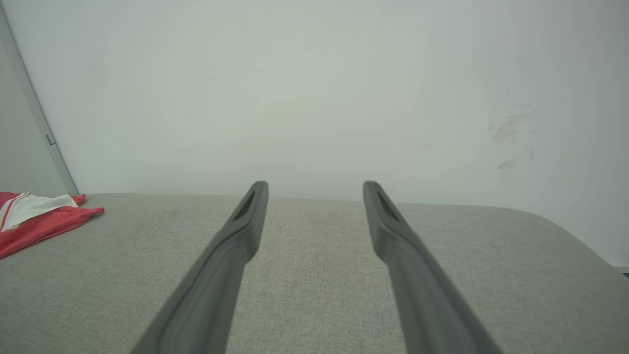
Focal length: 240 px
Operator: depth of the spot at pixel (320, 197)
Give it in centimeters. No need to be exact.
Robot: 70 centimeters
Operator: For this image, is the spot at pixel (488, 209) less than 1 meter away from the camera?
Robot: yes
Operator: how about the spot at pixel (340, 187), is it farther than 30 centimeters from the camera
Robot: yes
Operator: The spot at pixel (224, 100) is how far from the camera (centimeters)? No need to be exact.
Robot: 65 centimeters
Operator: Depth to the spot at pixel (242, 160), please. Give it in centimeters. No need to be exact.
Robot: 70 centimeters
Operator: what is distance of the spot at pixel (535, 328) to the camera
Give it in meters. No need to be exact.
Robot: 0.22 meters
